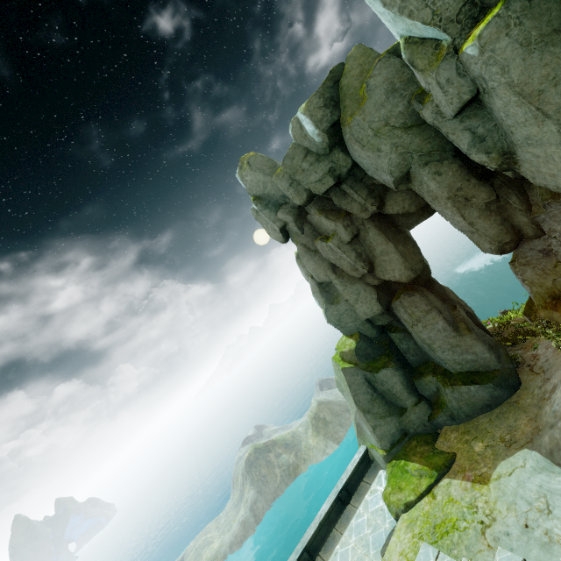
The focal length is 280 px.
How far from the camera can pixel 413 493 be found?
13.0m

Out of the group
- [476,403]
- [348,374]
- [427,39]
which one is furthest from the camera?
[348,374]

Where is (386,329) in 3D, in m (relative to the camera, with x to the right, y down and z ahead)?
(7.05, 3.25, 18.73)

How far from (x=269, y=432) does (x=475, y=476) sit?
61.7m

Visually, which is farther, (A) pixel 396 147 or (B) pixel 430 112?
(A) pixel 396 147

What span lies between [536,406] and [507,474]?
10.8 ft

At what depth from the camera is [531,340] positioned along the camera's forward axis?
50.1 ft

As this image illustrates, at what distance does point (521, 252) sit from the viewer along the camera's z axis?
1007 centimetres

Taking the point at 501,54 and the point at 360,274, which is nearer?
the point at 501,54

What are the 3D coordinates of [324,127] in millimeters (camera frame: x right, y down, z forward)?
(1714, -5922, 10859)

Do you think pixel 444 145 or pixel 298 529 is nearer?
pixel 444 145

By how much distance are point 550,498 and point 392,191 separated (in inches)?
490

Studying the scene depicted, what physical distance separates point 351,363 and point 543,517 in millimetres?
10171

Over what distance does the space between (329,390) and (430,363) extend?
45.0 metres

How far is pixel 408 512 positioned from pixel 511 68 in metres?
16.5

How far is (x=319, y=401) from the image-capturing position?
50875 mm

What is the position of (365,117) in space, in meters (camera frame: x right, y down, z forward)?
(2.95, -5.70, 9.78)

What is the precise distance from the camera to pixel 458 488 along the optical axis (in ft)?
39.0

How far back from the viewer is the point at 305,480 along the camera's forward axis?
44469 mm

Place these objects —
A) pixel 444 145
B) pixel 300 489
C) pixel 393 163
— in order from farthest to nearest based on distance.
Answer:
pixel 300 489 → pixel 393 163 → pixel 444 145

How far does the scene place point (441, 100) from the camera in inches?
294

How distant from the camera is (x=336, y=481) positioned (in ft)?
131

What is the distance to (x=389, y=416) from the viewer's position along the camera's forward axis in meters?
16.8
